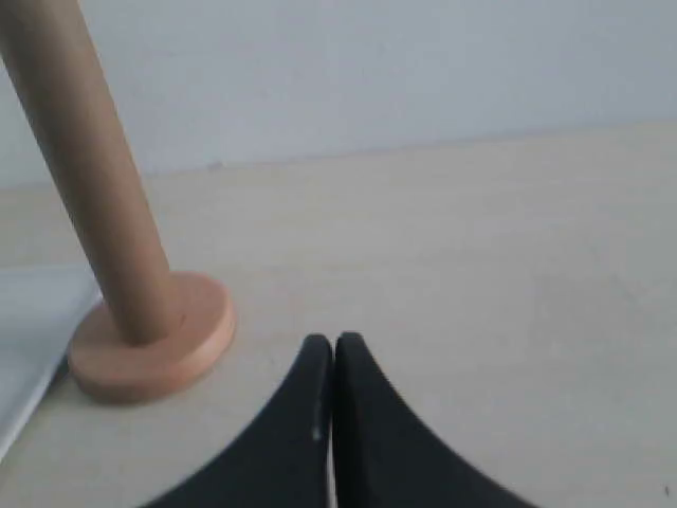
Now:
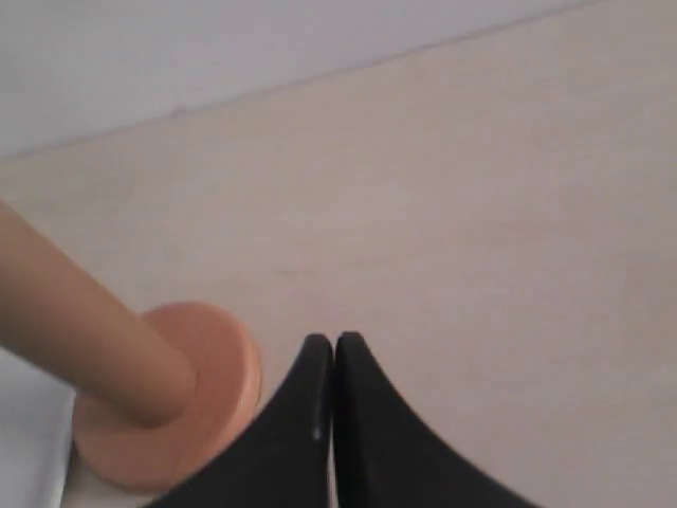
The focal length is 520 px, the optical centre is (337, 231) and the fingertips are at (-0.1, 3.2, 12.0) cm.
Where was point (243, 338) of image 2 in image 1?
[227, 298]
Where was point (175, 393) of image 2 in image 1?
[164, 319]
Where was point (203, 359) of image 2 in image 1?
[191, 308]
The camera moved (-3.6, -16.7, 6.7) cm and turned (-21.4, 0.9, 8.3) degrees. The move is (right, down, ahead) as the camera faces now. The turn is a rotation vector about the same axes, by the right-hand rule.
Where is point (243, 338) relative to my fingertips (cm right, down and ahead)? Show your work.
In image 1: (227, 298)
Lens distortion: small
Without the rotation = (227, 298) rotated by (21.4, -0.9, -8.3) degrees = (213, 118)
Shift in y = 118 - 338 = -220 px
Pixels from centre = 118 - 231 = -113 px
Depth = (focal length × move down - pixels from centre × move ahead) / shift = (520 × (-16.7) - (-113) × 6.7) / (-220) = (-8684 - (-757.1)) / (-220) = -7926.9 / (-220) = 36.0 cm
Right of the camera ≈ -6.4 cm
Down from the camera ≈ 7.3 cm
From the fingertips = (right, down, depth) - fingertips = (-6.4, 7.3, 36.0) - (-0.1, 3.2, 12.0) = (-6.3, 4.1, 24.0) cm
Is that point where the fingertips would close? no
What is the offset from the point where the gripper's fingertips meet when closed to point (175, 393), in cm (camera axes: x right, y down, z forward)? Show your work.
In image 1: (164, 319)
Lens distortion: small
Without the rotation = (164, 319) rotated by (21.4, -0.9, -8.3) degrees = (156, 148)
Shift in y = 148 - 393 = -245 px
Pixels from centre = 148 - 231 = -83 px
Depth = (focal length × move down - pixels from centre × move ahead) / shift = (520 × (-16.7) - (-83) × 6.7) / (-245) = (-8684 - (-556.1)) / (-245) = -8127.9 / (-245) = 33.2 cm
Right of the camera ≈ -10.2 cm
Down from the camera ≈ 10.2 cm
From the fingertips = (right, down, depth) - fingertips = (-10.2, 10.2, 33.2) - (-0.1, 3.2, 12.0) = (-10.1, 7.0, 21.2) cm
Is that point where the fingertips would close? no
